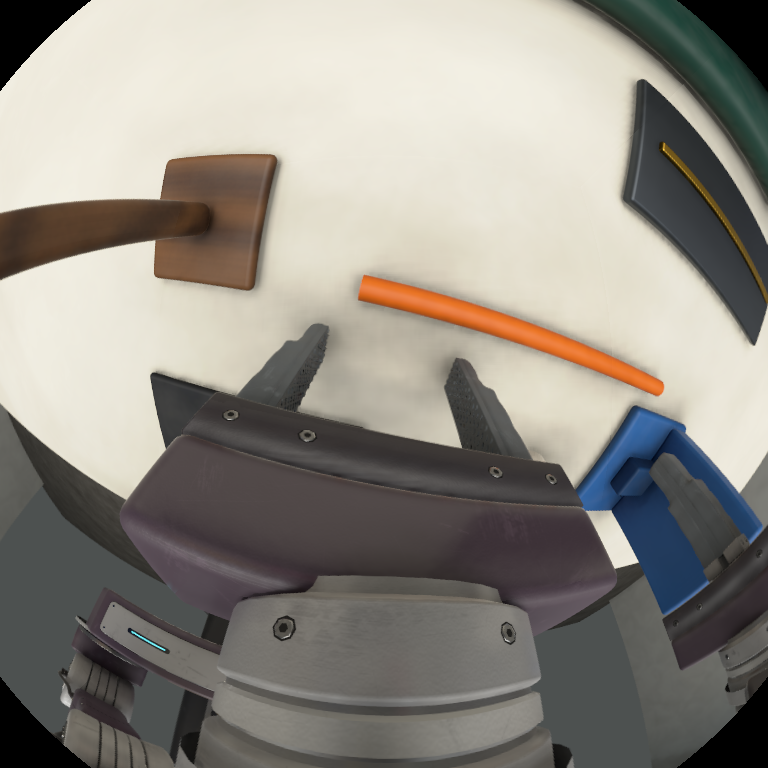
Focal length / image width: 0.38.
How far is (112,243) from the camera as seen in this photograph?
7.3 centimetres

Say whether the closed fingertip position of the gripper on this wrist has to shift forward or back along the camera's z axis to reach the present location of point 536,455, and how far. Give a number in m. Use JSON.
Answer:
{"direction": "forward", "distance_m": 0.038}

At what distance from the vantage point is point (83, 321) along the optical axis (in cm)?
17.9

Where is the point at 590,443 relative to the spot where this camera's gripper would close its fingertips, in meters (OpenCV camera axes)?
(0.196, 0.074, 0.043)

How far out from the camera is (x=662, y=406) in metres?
0.207

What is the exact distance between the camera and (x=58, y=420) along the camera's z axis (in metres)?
0.251

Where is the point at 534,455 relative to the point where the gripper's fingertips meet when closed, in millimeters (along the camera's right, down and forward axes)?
(126, 78, 37)

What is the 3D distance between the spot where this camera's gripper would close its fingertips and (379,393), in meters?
0.033

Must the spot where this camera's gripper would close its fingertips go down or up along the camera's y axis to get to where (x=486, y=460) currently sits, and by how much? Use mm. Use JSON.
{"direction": "down", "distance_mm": 38}

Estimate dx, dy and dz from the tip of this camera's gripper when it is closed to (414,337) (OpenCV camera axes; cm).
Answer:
(1.6, -1.4, 0.2)

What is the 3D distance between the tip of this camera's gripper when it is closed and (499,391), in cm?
8.7

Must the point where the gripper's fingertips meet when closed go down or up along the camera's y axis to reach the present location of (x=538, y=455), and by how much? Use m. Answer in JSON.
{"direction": "down", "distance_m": 0.079}

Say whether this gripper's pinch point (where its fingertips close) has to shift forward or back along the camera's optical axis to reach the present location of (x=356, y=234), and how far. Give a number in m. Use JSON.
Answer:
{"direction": "back", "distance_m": 0.028}

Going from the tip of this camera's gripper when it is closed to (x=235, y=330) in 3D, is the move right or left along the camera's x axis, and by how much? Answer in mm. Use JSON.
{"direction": "left", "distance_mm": 109}

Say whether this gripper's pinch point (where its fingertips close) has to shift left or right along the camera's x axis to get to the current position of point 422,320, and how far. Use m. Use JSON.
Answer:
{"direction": "right", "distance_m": 0.021}

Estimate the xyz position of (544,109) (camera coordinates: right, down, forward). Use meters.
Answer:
(0.103, -0.177, 0.106)

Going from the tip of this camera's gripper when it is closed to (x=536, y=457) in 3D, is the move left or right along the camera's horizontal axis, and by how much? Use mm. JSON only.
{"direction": "right", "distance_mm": 127}
